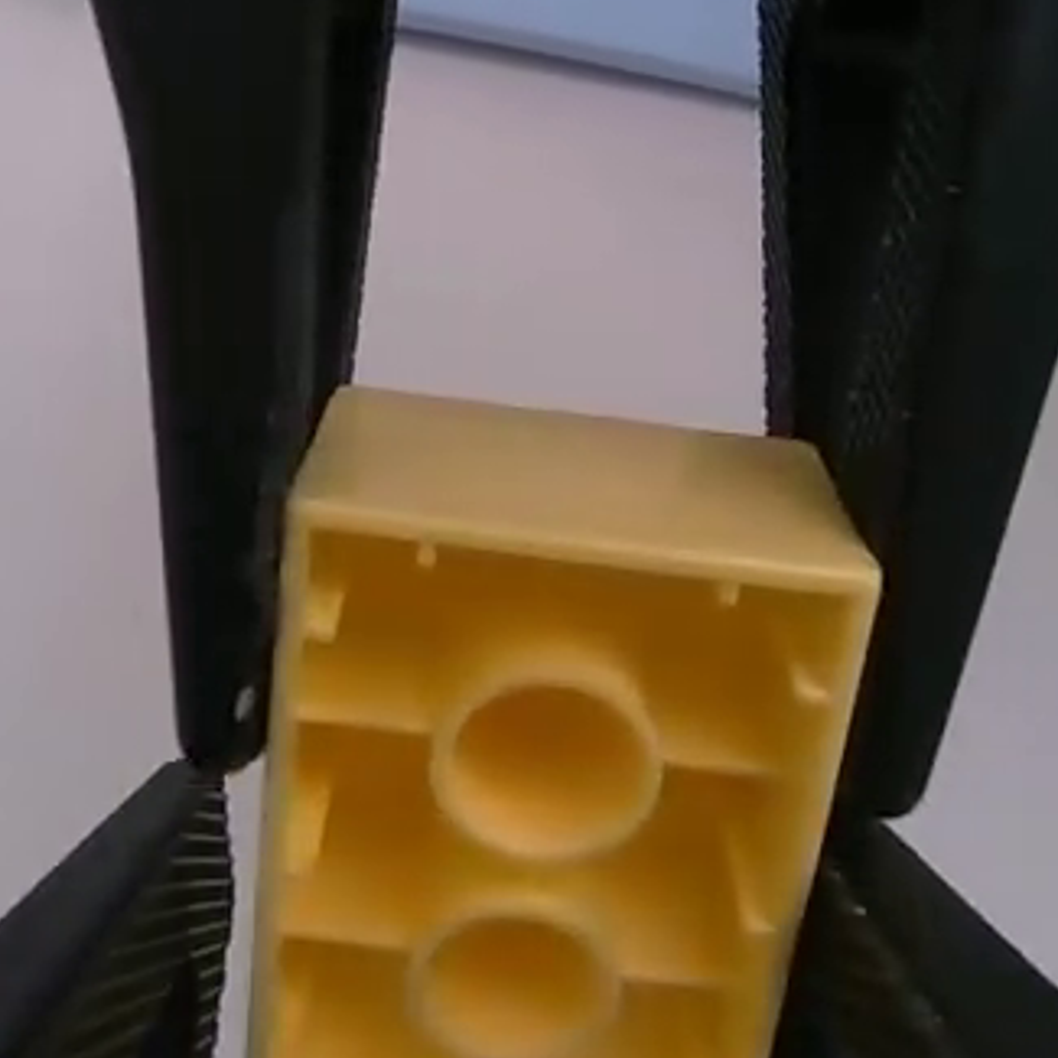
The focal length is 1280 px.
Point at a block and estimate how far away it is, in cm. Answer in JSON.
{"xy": [574, 636], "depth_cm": 7.2}
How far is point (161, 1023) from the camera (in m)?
0.077
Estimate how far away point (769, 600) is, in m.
0.070
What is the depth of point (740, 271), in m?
0.419
